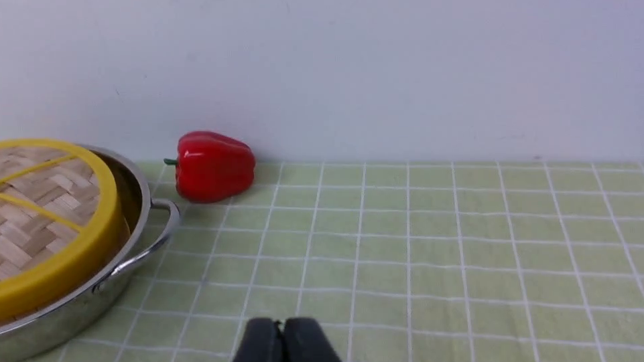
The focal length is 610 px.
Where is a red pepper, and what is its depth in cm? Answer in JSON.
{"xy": [214, 170], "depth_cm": 65.1}
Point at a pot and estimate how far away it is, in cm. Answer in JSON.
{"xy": [5, 344], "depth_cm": 47.8}
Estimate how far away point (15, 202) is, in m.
0.54
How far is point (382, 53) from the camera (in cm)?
62.0
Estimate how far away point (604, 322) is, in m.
0.49
